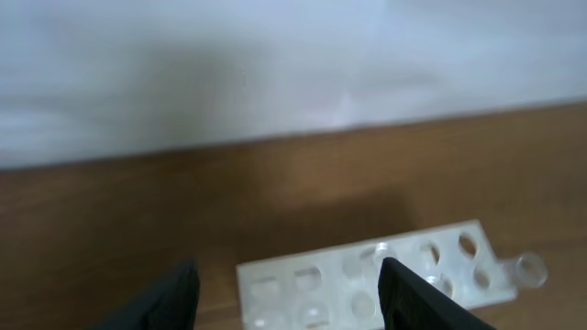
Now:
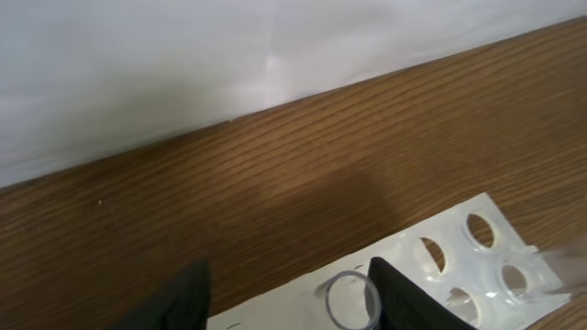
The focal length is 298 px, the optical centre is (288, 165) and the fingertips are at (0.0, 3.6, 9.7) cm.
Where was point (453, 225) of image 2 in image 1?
[450, 237]
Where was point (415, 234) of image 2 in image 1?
[423, 238]
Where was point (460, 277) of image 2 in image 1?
[448, 269]
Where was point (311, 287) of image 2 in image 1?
[353, 254]
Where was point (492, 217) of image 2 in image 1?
[477, 238]
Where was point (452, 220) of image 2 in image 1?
[450, 234]
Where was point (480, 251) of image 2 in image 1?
[464, 258]
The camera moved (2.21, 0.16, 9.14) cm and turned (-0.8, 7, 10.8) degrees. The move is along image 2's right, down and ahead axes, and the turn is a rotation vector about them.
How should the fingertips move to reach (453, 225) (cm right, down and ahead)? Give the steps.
Same point in image 1: (450, 237)
Lens distortion: small
Corrected for the turn = (450, 237) rotated by (0.8, -7, -10.8) degrees = (415, 202)
Disparity in x = 415 - 453 = -38 px
Pixels from centre = 415 - 288 = 127 px
Depth = (focal length · move right - pixels from centre · move ahead) / disparity = (298 · 2.21 - 127 · 9.14) / (-38) = (658.58 - 1160.78) / (-38) = -502.2 / (-38) = 13.2 cm
Right of the camera = (x - centre x) · depth / focal length = (453 - 288) · 13.2 / 298 = 7.3 cm
Down from the camera = (y - centre y) · depth / focal length = (225 - 165) · 13.2 / 298 = 2.7 cm
Offset = (right, down, depth) - fingertips = (7.3, 2.7, 13.2) - (0.0, 3.6, 9.7) = (7.3, -0.9, 3.5) cm
Is that point where the fingertips would close? no
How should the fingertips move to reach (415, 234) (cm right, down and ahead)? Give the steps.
Same point in image 1: (423, 238)
Lens distortion: small
Corrected for the turn = (423, 238) rotated by (0.8, -7, -10.8) degrees = (391, 208)
Disparity in y = 208 - 234 = -26 px
Pixels from centre = 208 - 165 = 43 px
Depth = (focal length · move down - pixels from centre · move ahead) / disparity = (298 · 0.16 - 43 · 9.14) / (-26) = (47.68 - 393.02) / (-26) = -345.34 / (-26) = 13.3 cm
Right of the camera = (x - centre x) · depth / focal length = (415 - 288) · 13.3 / 298 = 5.7 cm
Down from the camera = (y - centre y) · depth / focal length = (234 - 165) · 13.3 / 298 = 3.1 cm
Offset = (right, down, depth) - fingertips = (5.7, 3.1, 13.3) - (0.0, 3.6, 9.7) = (5.7, -0.5, 3.6) cm
Is that point where the fingertips would close? no
